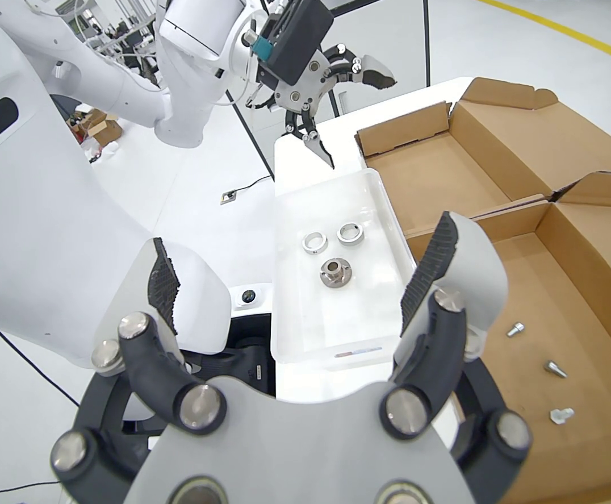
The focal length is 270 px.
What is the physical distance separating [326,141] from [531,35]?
2668mm

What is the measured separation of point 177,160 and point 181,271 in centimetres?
276.7

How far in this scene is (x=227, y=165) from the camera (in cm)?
231.1

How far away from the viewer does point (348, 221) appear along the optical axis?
0.539m

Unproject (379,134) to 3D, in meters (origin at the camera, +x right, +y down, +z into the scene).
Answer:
(0.164, -0.266, 0.589)

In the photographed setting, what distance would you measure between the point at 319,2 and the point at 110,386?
0.878 ft

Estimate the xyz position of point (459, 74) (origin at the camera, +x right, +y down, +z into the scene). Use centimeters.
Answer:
(122.1, -140.4, 195.2)

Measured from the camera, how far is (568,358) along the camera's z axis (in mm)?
308

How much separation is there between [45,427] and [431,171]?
2158 mm

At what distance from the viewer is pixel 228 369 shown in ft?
1.622

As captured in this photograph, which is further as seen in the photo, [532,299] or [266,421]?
[532,299]

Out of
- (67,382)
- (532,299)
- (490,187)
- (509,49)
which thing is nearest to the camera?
(532,299)

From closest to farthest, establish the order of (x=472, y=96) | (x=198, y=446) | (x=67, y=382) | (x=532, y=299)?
(x=198, y=446) < (x=532, y=299) < (x=472, y=96) < (x=67, y=382)

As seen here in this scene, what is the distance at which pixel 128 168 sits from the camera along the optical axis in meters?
3.144

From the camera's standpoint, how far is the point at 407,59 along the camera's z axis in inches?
34.88

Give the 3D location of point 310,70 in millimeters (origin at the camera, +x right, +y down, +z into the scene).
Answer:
(4, -205, 284)

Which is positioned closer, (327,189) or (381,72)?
(381,72)

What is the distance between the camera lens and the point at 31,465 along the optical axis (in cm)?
132.4

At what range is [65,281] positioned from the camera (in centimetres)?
32.4

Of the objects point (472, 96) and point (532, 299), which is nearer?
point (532, 299)

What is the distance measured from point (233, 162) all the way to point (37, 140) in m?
2.157

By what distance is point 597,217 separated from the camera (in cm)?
33.2

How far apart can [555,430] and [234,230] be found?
1.730m
